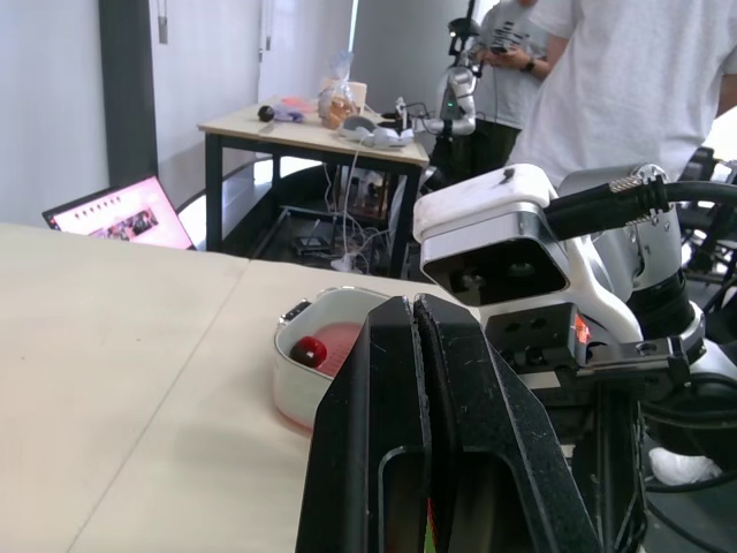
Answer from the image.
### How much farther from the camera is the point at (384, 130) than the white basin seen at (294, 392), in inches? Digits only.
43.0

### How much farther from the camera is the point at (621, 42) than the point at (73, 501), in inches? Digits only.
24.9

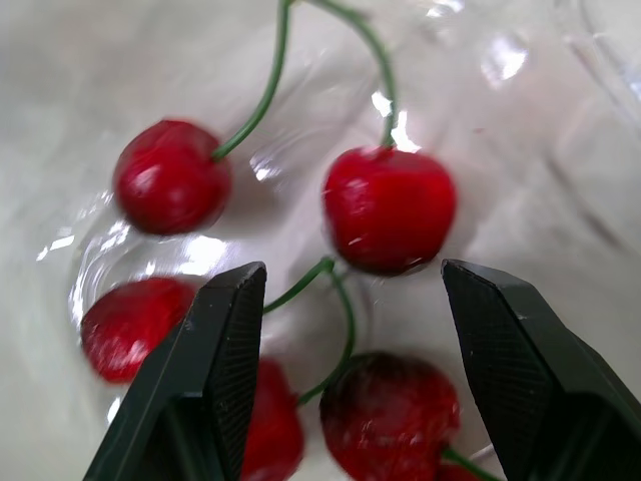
### How much farther from the camera is the green stem seen at (349, 319) than the point at (382, 435), in inches? Digits only.
0.9

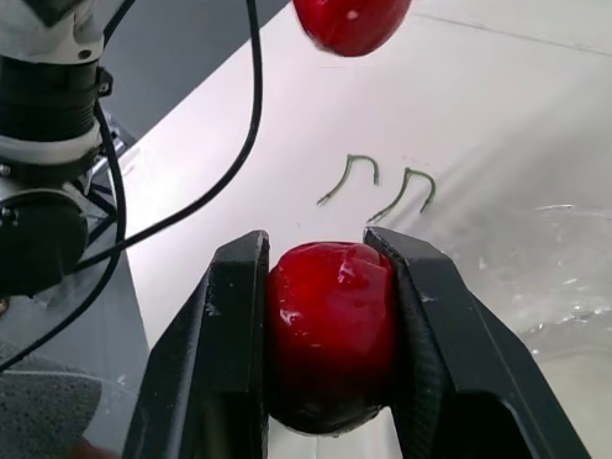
### How much farther from the camera is the point at (507, 67) than the cherry seen at (330, 336), in inches? Digits only.
10.7

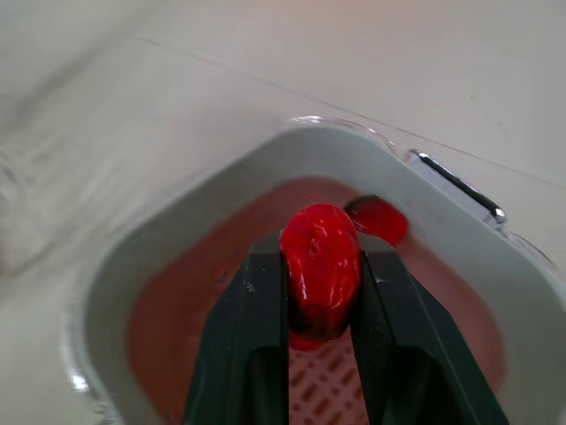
### How much farther from the camera is the point at (49, 256) than the single red cherry seen at (318, 264), in inches? Digits only.
4.9

